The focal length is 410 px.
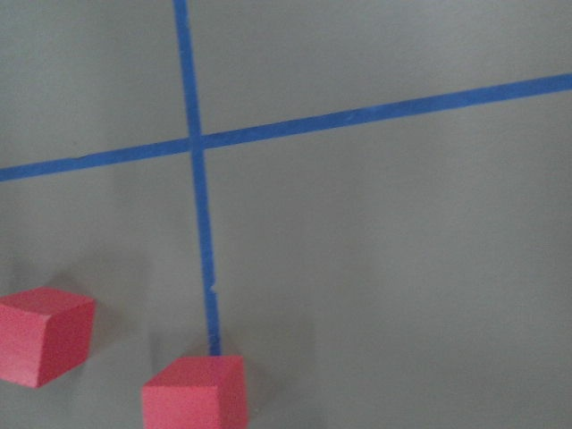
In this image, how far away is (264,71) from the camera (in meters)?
0.285

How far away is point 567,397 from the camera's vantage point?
256 millimetres

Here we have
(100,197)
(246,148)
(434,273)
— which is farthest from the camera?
(100,197)

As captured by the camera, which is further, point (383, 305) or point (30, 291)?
point (30, 291)

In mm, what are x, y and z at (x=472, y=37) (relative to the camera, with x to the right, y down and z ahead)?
(117, -111, 259)

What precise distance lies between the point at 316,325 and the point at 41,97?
271 mm

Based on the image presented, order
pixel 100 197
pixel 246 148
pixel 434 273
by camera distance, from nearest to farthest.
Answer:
1. pixel 434 273
2. pixel 246 148
3. pixel 100 197

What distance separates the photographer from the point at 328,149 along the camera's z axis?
0.279 m

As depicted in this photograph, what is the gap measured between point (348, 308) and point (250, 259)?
2.97 inches

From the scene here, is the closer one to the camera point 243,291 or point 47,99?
point 243,291

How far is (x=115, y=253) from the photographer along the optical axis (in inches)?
12.27

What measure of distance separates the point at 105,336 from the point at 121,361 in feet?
0.076

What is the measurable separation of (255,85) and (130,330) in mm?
204

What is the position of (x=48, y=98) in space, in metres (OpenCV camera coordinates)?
(-0.183, -0.088, 0.318)

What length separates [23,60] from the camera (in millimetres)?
320

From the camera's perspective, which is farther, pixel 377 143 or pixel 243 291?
pixel 243 291

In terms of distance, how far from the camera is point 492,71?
0.257m

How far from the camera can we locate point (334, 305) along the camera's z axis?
28.2 cm

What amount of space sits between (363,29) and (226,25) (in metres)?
0.095

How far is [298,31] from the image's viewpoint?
0.279 m

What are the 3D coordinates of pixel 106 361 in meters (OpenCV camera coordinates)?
(-0.138, 0.114, 0.317)

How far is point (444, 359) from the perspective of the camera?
0.270 meters

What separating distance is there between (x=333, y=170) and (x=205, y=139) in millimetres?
95
